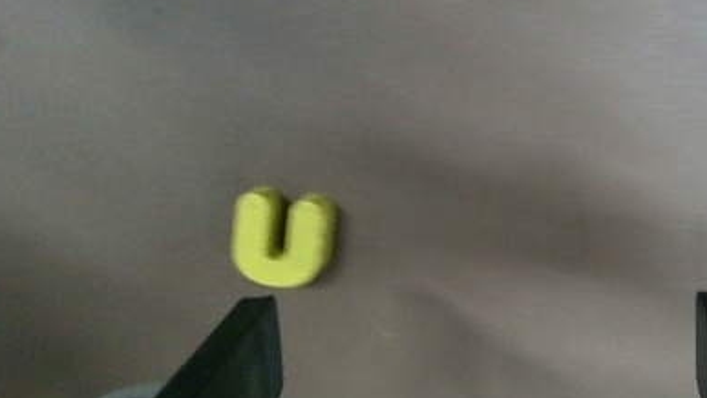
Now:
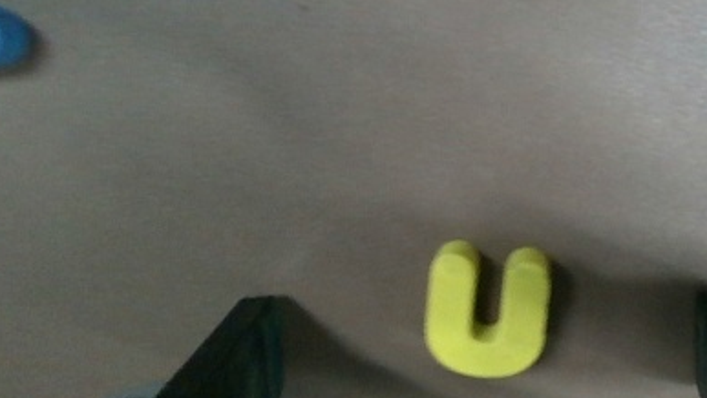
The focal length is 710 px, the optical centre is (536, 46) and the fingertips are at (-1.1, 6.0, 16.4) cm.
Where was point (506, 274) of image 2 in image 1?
[294, 211]
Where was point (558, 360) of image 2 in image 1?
[335, 277]
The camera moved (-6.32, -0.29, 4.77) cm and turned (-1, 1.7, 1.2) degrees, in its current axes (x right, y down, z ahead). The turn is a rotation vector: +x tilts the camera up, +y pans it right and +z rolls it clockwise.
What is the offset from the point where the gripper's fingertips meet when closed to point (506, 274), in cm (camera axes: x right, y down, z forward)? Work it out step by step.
Same point in image 1: (294, 211)
Lens distortion: small
Corrected for the turn = (294, 211) rotated by (1, -1.7, -1.2) degrees = (275, 205)
Parallax in x = 275 - 506 = -231 px
Pixels from centre = 275 - 536 = -261 px
Depth = (focal length * move right - pixels from centre * move ahead) / parallax = (710 * (-6.32) - (-261) * 4.77) / (-231) = (-4487.2 - (-1244.97)) / (-231) = -3242.23 / (-231) = 14.0 cm
Right of the camera = (x - centre x) * depth / focal length = (506 - 536) * 14.0 / 710 = -0.6 cm
Down from the camera = (y - centre y) * depth / focal length = (274 - 46) * 14.0 / 710 = 4.5 cm
Offset = (right, down, depth) - fingertips = (-0.6, 4.5, 14.0) - (-1.1, 6.0, 16.4) = (0.5, -1.5, -2.4) cm
Would the fingertips close on that exact spot? maybe
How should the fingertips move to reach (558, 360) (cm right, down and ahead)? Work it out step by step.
Same point in image 1: (335, 277)
Lens distortion: small
Corrected for the turn = (335, 277) rotated by (1, -1.7, -1.2) degrees = (318, 270)
Parallax in x = 318 - 558 = -240 px
Pixels from centre = 318 - 536 = -218 px
Depth = (focal length * move right - pixels from centre * move ahead) / parallax = (710 * (-6.32) - (-218) * 4.77) / (-240) = (-4487.2 - (-1039.86)) / (-240) = -3447.34 / (-240) = 14.4 cm
Right of the camera = (x - centre x) * depth / focal length = (558 - 536) * 14.4 / 710 = 0.4 cm
Down from the camera = (y - centre y) * depth / focal length = (360 - 46) * 14.4 / 710 = 6.4 cm
Offset = (right, down, depth) - fingertips = (0.4, 6.4, 14.4) - (-1.1, 6.0, 16.4) = (1.5, 0.4, -2.0) cm
Would the fingertips close on that exact spot? yes
